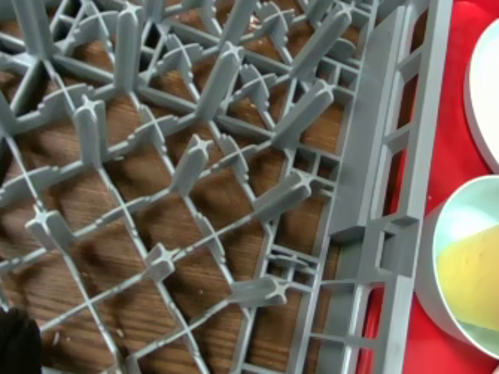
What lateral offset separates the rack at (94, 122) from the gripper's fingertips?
80mm left
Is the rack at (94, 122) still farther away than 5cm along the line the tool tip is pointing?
Yes
